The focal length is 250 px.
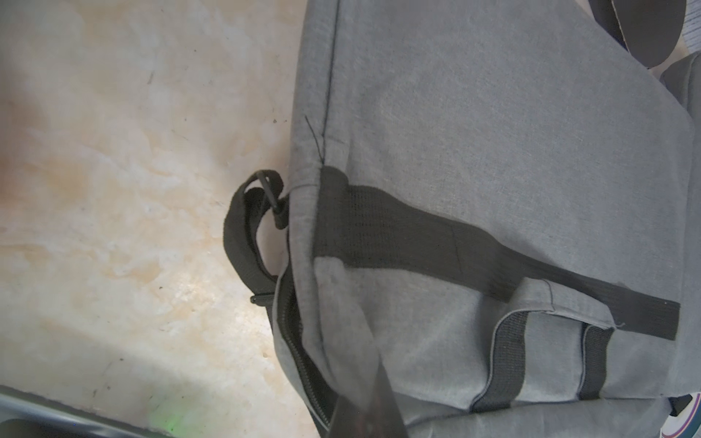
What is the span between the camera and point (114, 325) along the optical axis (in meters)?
0.181

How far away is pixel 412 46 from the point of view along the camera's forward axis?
13.3 centimetres

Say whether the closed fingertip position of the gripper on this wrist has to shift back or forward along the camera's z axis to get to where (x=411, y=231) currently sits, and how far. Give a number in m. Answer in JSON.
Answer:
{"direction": "forward", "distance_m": 0.024}

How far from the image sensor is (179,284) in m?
0.190

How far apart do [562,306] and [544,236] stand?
4.5cm

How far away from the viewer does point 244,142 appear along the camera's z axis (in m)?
0.191

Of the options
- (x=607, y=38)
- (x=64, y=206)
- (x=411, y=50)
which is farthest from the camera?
(x=607, y=38)

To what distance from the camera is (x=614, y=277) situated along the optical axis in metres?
0.208

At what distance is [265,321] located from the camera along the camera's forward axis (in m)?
0.213

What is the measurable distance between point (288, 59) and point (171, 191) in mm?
130

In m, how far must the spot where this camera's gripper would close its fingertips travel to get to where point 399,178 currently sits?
0.082

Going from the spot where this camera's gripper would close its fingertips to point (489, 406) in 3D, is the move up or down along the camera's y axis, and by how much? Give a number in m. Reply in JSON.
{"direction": "down", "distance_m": 0.043}

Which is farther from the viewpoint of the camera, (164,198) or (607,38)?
(607,38)

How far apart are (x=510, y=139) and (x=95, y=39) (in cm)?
27.8

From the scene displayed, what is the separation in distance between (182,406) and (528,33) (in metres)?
0.389

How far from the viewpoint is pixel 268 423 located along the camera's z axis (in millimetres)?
224

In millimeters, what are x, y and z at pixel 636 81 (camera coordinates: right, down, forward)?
(286, -140, 249)

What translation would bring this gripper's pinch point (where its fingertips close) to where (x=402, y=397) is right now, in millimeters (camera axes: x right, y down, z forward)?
(23, 29, 27)

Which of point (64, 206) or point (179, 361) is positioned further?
point (179, 361)

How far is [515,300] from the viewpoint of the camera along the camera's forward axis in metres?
0.143

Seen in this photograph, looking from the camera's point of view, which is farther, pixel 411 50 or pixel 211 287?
pixel 211 287

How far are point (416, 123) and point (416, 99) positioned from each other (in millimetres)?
13

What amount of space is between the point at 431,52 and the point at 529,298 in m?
0.145

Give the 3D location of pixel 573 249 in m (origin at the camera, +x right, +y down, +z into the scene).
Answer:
(0.166, 0.015, 0.187)

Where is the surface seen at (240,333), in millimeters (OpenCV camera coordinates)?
(-98, 84, 208)

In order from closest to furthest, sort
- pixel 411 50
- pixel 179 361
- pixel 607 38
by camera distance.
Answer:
pixel 411 50
pixel 179 361
pixel 607 38

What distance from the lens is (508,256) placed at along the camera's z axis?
152 mm
